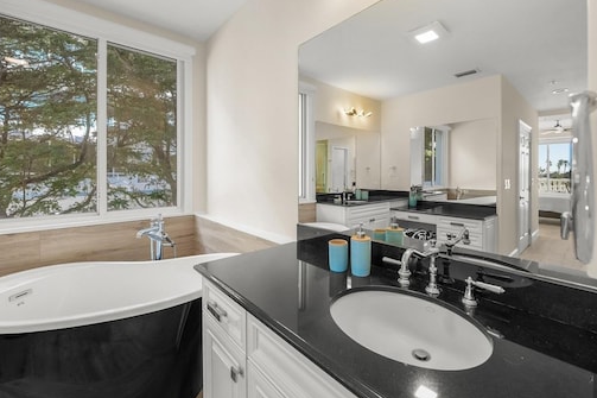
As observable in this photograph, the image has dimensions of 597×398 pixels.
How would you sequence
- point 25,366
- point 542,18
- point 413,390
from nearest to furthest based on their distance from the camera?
point 413,390 < point 542,18 < point 25,366

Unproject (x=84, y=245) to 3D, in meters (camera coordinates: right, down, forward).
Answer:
(-1.57, 0.34, 2.38)

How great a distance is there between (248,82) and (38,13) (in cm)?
149

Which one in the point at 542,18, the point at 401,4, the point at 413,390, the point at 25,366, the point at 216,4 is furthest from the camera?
the point at 216,4

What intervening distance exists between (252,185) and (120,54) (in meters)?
1.66

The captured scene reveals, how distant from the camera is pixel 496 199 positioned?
0.96m

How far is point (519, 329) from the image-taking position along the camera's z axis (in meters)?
0.74

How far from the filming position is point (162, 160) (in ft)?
9.33

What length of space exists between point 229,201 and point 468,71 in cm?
193

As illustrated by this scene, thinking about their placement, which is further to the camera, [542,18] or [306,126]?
[306,126]

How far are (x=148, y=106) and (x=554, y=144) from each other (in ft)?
9.54

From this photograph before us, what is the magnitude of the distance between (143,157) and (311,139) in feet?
5.98

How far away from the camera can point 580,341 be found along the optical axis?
0.69 metres

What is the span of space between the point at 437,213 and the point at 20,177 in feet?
9.01

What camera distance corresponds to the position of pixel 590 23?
0.39 meters

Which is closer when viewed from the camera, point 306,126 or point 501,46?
point 501,46

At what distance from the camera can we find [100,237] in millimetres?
2441

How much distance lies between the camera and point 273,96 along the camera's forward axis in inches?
72.8

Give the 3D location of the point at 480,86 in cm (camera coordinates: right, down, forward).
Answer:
(64, -40, 100)

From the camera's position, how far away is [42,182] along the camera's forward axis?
235 cm

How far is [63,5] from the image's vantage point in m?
2.22

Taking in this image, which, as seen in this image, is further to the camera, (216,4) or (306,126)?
(216,4)

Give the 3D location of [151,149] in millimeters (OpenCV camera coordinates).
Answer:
(-1302, -451, 2782)
